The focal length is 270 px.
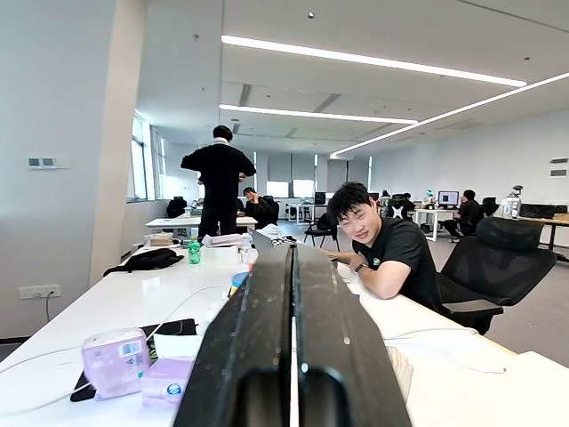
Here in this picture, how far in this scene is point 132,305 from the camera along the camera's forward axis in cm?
91.4

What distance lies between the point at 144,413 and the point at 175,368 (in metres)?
0.08

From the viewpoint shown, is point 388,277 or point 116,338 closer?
point 116,338

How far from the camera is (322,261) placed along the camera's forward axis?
8.1 centimetres

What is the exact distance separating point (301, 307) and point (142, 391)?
1.813 feet

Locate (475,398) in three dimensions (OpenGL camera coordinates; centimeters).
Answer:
(34.2, -30.4, -49.5)

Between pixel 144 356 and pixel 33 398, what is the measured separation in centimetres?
21.9

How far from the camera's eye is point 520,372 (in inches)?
22.09

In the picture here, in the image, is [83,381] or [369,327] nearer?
[369,327]

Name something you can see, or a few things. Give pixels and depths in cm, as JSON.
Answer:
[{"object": "purple tissue packs", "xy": [116, 363], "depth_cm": 48.4}]

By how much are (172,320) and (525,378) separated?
34.12 inches

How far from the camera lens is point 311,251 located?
0.292 ft

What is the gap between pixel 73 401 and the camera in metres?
0.49

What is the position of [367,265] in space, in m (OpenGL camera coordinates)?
(0.345, -0.143, -1.196)

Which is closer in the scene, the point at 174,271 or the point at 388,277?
the point at 388,277

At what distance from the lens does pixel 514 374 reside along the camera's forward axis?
55.5cm

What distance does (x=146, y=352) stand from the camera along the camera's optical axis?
51.0 cm

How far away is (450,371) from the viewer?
0.57m
